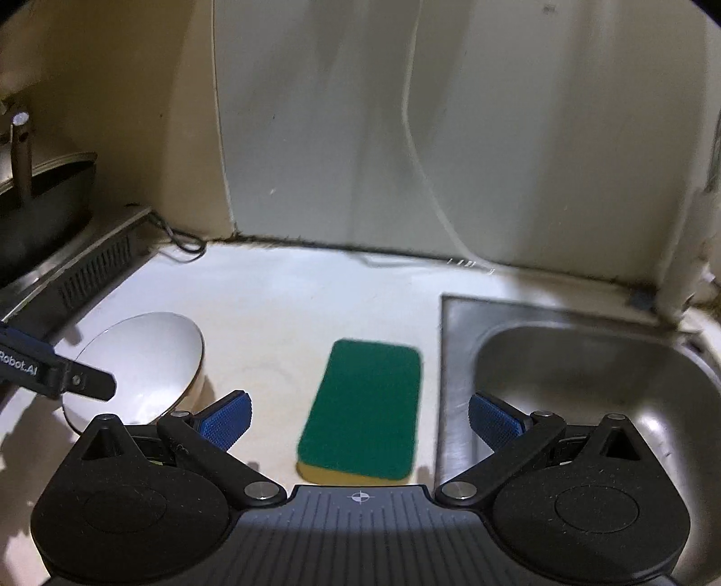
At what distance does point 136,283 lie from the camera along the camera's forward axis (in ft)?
1.22

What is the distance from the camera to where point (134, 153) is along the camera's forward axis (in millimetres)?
376

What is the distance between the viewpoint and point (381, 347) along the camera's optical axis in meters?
0.25

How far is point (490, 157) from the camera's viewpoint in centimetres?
31.8

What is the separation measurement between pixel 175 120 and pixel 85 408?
14.48 inches

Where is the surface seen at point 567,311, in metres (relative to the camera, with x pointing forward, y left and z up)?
(0.333, -0.236, 0.001)

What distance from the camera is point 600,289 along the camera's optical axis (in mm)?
368

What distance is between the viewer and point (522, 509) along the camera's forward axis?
4.8cm

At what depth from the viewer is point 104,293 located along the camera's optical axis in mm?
356

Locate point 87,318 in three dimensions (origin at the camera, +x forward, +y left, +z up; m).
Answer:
(0.317, 0.339, -0.007)

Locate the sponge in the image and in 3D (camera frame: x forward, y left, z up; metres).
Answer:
(364, 406), at (0.209, -0.003, -0.060)

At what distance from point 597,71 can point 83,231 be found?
0.63 meters

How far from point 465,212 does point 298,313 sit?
22.0 cm

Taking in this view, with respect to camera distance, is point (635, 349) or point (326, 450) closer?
point (326, 450)

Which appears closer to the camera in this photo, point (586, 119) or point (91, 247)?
point (586, 119)

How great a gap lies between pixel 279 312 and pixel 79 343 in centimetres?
24.4

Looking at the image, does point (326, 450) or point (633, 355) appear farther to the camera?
point (633, 355)

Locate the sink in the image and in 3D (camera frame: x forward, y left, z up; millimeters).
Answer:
(585, 382), at (345, -280, -88)

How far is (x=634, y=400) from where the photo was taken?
33.4 cm

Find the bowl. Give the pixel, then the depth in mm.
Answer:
(135, 366), 220 mm
